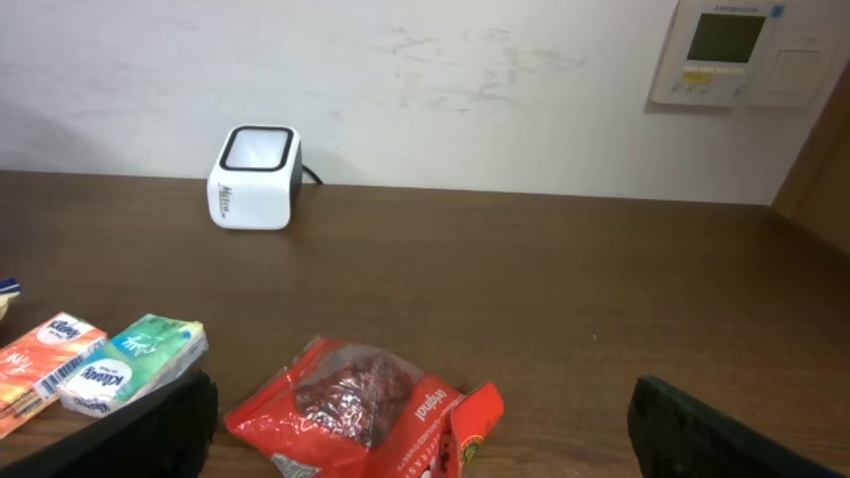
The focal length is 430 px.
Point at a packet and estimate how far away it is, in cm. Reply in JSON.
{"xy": [149, 353], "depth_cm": 28.6}
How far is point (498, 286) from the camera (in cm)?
42.9
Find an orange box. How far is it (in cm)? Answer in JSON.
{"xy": [48, 352], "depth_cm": 28.2}
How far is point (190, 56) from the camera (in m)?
0.542
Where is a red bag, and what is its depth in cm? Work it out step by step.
Pixel: (352, 417)
Endpoints: (237, 408), (502, 408)
Span in the image = 502 − 237 = 265 px
Physical span ≈ 16.4 cm
Distance from the camera = focal length × physical span ÷ span in the image = 430 × 16.4 ÷ 265 = 26.6 cm
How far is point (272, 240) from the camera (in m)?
0.478
